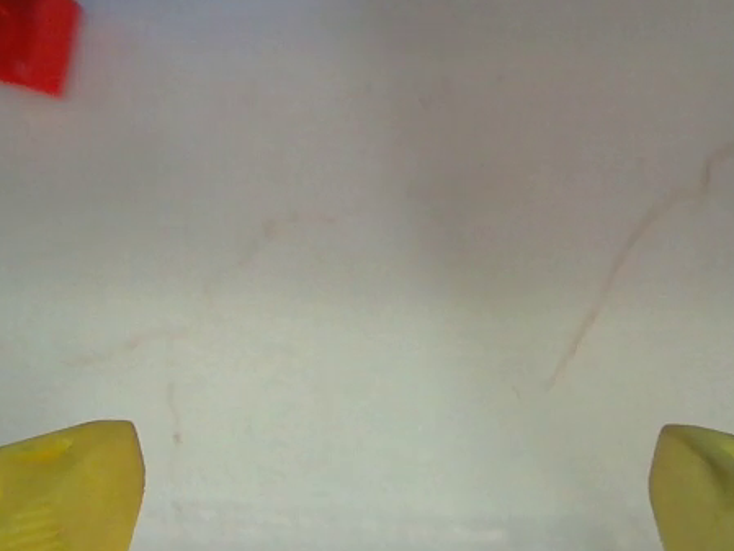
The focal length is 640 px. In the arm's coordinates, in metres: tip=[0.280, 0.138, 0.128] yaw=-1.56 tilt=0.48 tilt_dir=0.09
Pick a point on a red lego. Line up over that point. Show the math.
Red lego: pixel (5, 28)
Going straight down, the gripper lands at: (411, 335)
Gap right in the picture: about -0.120 m
Gap up in the picture: about 0.092 m
Picture right, in the arm's axes = (cos(yaw), sin(yaw)) = (cos(-1.56), sin(-1.56)) = (0.011, -1.000)
Picture up, in the arm's axes = (-sin(yaw), cos(yaw)) = (1.000, 0.011)
Move = gap right * picture right + gap up * picture up = -0.120 * (0.011, -1.000) + 0.092 * (1.000, 0.011) = (0.091, 0.121) m
Goal = tip + move = (0.280, 0.138) + (0.091, 0.121) = (0.371, 0.259) m
Length of the move = sqrt(0.091^2 + 0.121^2) = 0.151 m
Lined up already (within 0.02 m)? 0.151 >= 0.02, so no
